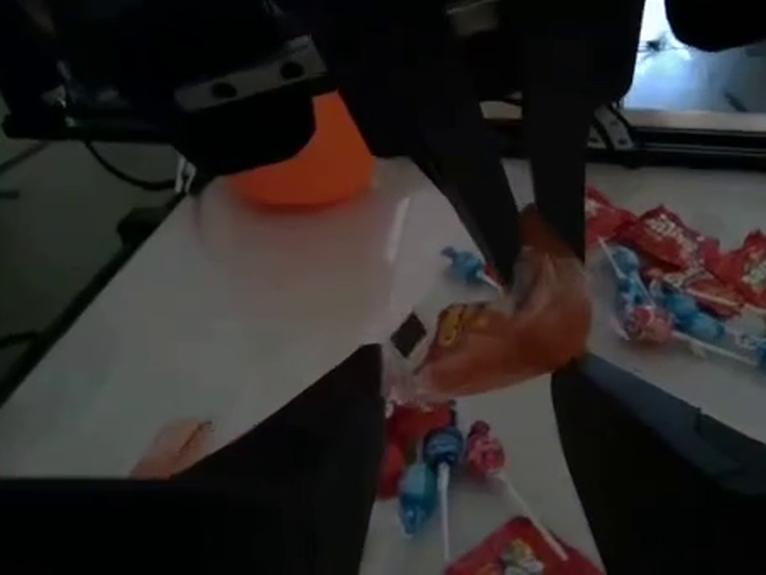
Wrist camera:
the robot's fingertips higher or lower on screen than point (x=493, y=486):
Higher
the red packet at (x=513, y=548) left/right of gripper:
Right
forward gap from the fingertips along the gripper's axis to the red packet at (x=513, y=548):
0.099 metres
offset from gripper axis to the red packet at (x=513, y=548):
Right by 0.032 metres / down by 0.155 metres
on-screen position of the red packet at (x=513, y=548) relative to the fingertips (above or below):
Below
